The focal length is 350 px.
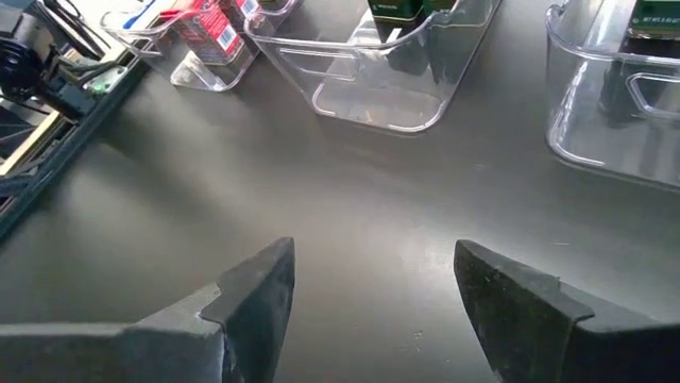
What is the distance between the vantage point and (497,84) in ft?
1.01

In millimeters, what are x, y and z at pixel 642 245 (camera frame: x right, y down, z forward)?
(183, 32, 210)

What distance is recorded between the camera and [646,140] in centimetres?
23.6

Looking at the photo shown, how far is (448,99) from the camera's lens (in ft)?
1.04

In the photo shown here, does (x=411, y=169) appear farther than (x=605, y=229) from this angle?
Yes

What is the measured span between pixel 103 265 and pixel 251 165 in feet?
0.66

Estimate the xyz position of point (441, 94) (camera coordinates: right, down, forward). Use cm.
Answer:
(8.9, -9.2, 31.7)

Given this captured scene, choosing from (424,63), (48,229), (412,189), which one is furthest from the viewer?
(48,229)

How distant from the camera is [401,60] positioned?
0.24 metres

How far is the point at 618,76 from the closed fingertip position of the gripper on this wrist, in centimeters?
15.5

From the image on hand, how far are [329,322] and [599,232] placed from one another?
194 millimetres

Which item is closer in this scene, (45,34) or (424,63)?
(424,63)

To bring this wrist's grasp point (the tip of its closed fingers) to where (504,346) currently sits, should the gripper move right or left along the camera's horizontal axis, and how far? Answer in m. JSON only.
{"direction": "right", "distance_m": 0.026}

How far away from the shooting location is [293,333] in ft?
0.86

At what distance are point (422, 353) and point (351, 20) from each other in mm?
390

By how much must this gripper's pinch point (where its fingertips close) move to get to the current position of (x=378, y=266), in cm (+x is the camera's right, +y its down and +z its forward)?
(1.6, 3.7, 15.5)

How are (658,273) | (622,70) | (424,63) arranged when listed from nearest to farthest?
(622,70)
(658,273)
(424,63)

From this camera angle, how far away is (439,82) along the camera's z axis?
303 mm

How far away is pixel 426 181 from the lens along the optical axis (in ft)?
0.94

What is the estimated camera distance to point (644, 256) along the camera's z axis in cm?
20.6

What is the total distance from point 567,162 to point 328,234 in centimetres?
19.1

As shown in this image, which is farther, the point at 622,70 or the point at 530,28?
the point at 530,28

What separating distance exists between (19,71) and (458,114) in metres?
0.54

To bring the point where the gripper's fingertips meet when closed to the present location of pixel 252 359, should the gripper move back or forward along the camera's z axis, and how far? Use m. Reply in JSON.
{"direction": "back", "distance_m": 0.037}

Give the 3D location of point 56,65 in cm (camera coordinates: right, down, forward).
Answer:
(-41.6, -18.5, 49.1)

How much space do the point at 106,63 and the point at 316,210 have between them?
529 mm

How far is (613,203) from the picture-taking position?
22.6cm
